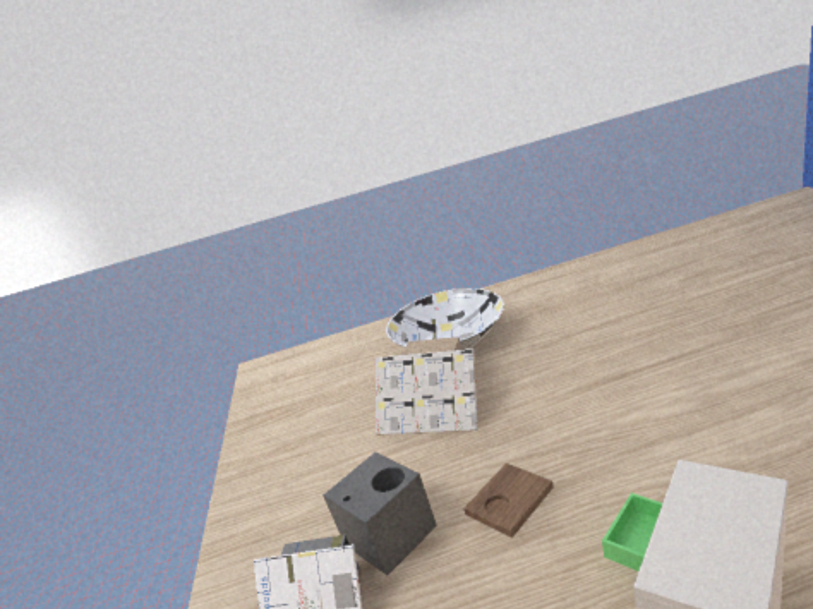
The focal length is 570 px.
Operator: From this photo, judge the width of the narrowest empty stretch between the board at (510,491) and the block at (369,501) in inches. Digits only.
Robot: 1.3
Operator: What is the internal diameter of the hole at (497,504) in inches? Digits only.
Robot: 1.1
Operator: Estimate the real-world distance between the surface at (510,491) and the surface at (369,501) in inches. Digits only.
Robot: 6.3
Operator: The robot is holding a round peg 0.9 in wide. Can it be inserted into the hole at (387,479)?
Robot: yes
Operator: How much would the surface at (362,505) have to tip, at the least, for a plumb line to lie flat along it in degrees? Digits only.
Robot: 90
